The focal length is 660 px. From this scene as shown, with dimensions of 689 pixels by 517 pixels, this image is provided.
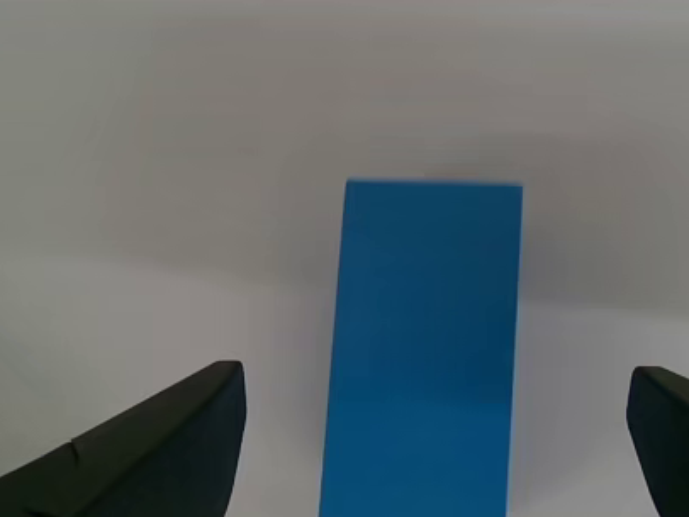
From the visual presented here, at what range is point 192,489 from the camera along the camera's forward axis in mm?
84

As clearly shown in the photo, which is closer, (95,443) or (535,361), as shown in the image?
(95,443)

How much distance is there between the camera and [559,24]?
0.19 m

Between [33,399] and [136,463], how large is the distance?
15.2cm

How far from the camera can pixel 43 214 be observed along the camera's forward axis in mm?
212

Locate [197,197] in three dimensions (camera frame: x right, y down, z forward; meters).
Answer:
(-0.045, -0.019, 0.204)

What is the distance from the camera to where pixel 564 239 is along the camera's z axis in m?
0.18

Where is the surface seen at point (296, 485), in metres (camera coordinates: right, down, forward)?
(-0.013, 0.064, 0.184)

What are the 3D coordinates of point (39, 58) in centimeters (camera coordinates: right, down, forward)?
(-9.8, -6.5, 21.9)

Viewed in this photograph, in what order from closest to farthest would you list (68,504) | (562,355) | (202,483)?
(68,504), (202,483), (562,355)

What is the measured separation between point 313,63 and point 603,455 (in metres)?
0.14

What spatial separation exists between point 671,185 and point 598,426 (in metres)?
0.07

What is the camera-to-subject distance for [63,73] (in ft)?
0.71

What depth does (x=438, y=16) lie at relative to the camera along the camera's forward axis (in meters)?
0.20

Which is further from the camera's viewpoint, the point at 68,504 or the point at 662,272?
the point at 662,272

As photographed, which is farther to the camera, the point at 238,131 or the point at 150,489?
the point at 238,131

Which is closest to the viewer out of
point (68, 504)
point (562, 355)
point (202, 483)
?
point (68, 504)

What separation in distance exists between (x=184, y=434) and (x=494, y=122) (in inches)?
5.62

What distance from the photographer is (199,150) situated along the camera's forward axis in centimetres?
20.7

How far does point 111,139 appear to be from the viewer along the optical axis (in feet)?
0.70

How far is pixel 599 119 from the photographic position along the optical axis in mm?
187

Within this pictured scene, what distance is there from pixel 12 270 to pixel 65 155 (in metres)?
0.04

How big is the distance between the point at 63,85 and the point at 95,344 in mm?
84
